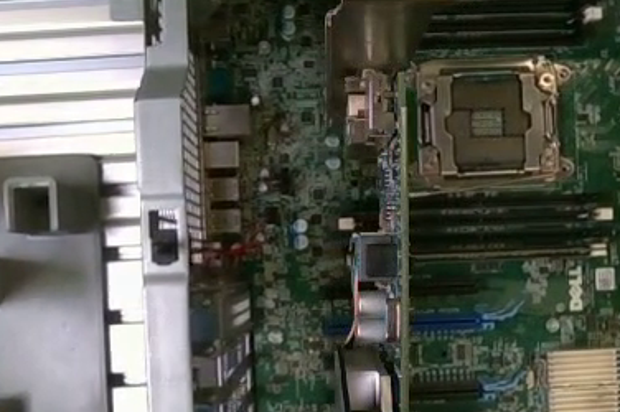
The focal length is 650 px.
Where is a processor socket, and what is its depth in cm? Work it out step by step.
Position in the image: (487, 111)
Endpoints: (421, 124), (556, 120)
Span in pixels = sqrt((556 - 421)^2 + (124 - 120)^2) = 135 px
Real span ≈ 7.9 cm
Depth = focal length * real span / span in pixels = 650 * 7.9 / 135 = 38.0 cm
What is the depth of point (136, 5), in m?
0.248
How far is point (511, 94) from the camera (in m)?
0.380
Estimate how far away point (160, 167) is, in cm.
23.3
